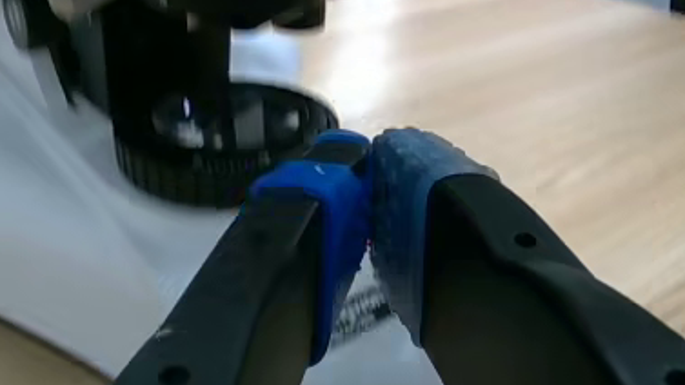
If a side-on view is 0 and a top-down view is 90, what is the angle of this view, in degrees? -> 31
